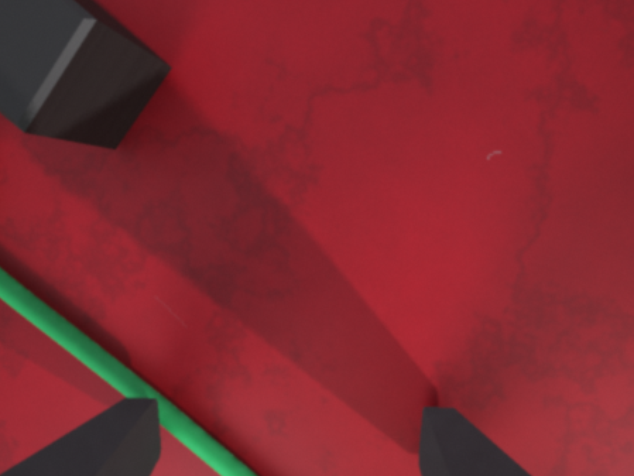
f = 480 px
### Of the block at <36, 44> and point <266, 229>, which one is farther from the camera?
point <266, 229>

### Estimate the distance that separates point <537, 252> and the block at <36, 44>. Give it in inches. A rough figure will do. Leave out the unit.
5

### What's the length of the vector from point <415, 314> to point <287, 88> (inches)? A rough figure will do. Leave out the unit.
3

### Give the depth of point <537, 185> relative to the camera. Give it in inches. A rough figure will do. Leave out the unit.
5

### Has point <291, 58> got more than 3 inches of space between it and the camera?
yep

### From where this photo was taken, how far away is point <274, 324> (inches)? A rough figure will do. Leave out the unit.
5

